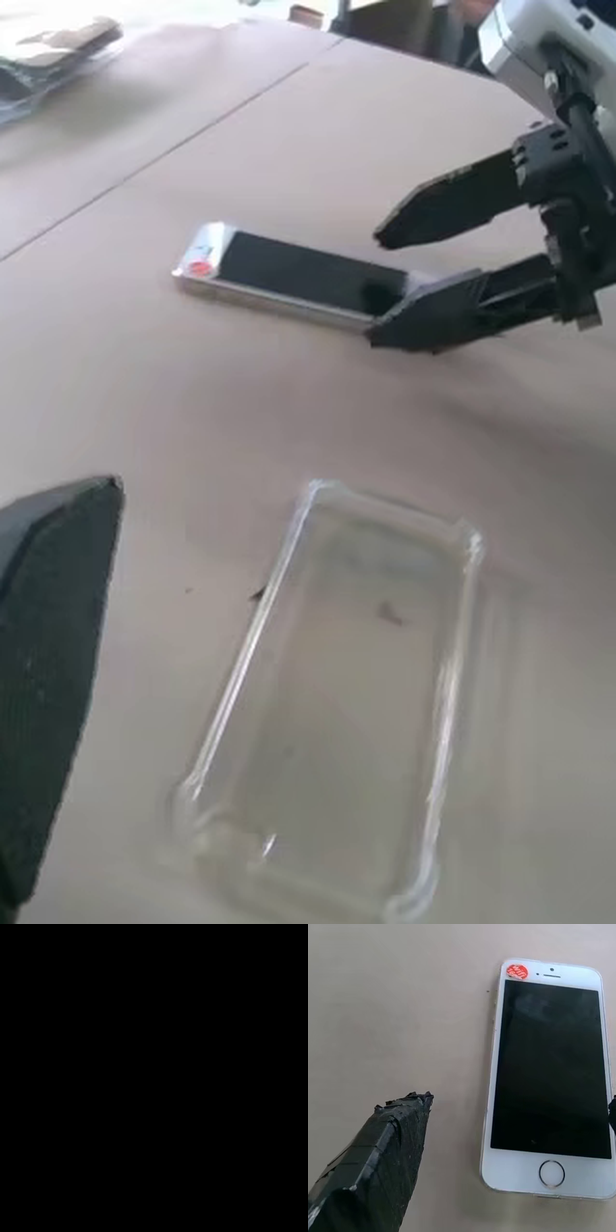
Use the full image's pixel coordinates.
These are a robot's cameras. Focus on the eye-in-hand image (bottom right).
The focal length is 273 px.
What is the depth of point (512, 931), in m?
0.158
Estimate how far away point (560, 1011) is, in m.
0.135
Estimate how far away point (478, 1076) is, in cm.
12.2
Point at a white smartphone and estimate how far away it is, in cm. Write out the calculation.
Position in the image: (550, 1076)
Edge pixels: (489, 1073), (610, 1085)
Apparent span = √((610 − 489)² + (1085 − 1073)²) = 122 px
Actual span ≈ 5.4 cm
Depth = focal length × actual span / apparent span = 273 × 5.4 / 122 = 12.1 cm
